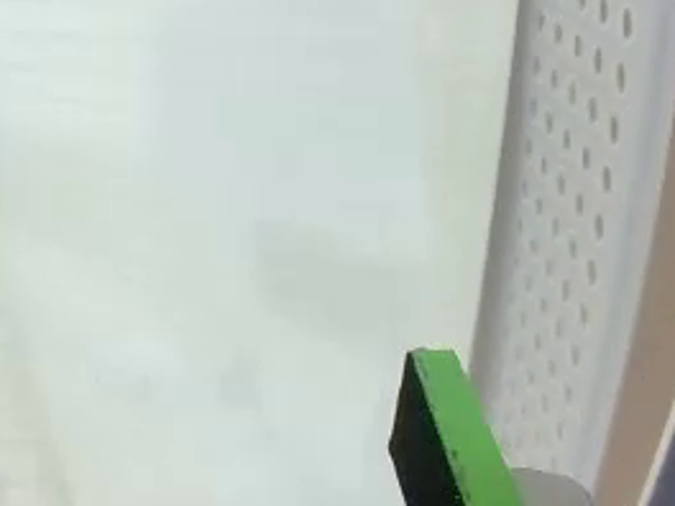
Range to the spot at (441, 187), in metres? 0.266 metres
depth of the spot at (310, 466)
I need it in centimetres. 31.1 centimetres
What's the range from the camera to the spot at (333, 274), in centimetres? 27.7 centimetres
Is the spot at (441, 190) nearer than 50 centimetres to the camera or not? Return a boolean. true
